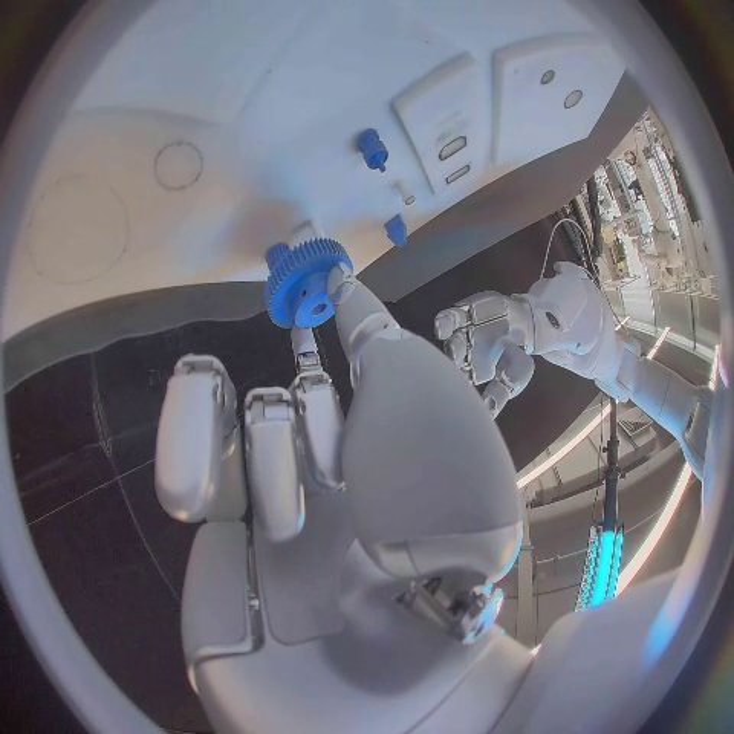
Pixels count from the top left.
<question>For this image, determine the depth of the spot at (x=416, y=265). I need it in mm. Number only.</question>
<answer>405</answer>
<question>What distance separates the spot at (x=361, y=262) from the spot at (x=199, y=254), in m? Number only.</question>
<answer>0.21</answer>
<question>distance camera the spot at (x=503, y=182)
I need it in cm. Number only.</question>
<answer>18</answer>
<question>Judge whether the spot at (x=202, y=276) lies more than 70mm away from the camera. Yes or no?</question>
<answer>Yes</answer>
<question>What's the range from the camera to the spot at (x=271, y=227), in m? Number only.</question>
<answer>0.13</answer>
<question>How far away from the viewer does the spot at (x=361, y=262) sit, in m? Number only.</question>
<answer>0.27</answer>
